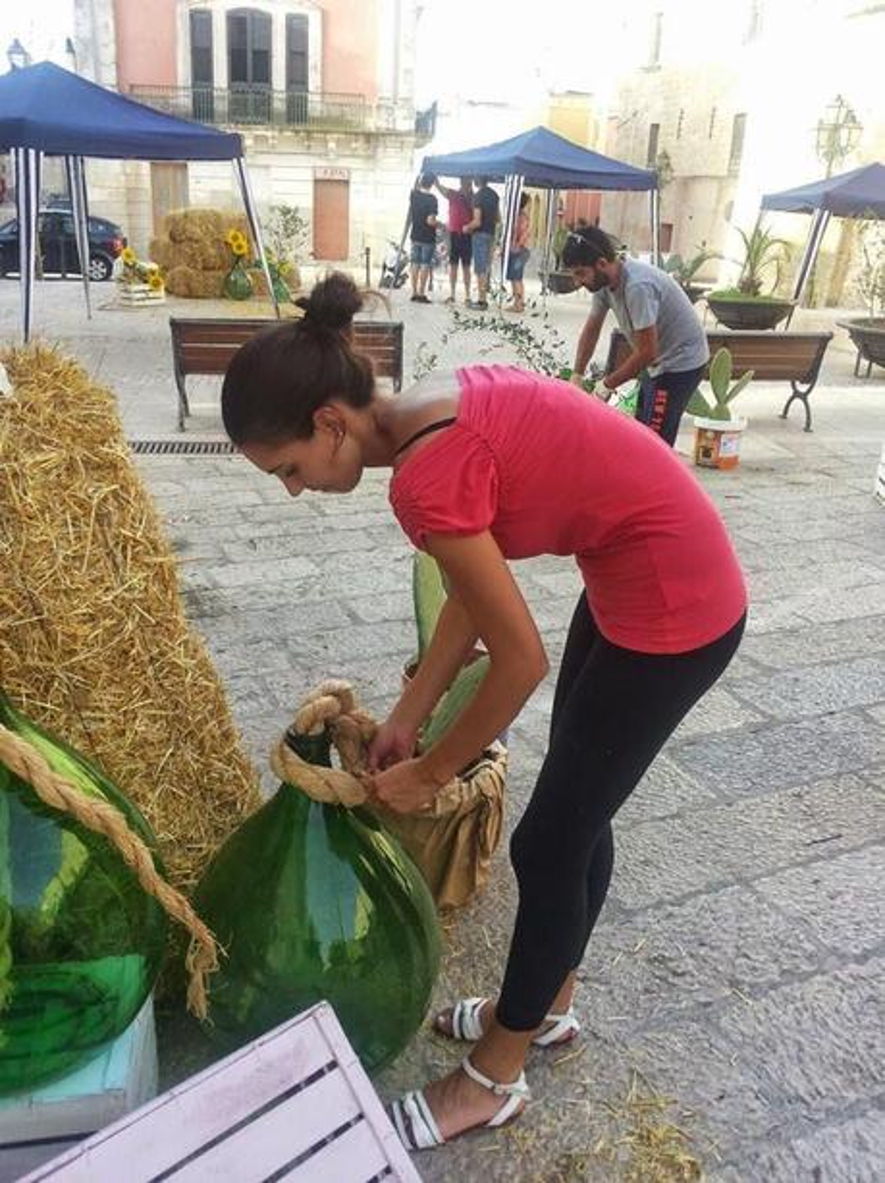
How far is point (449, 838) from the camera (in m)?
2.176
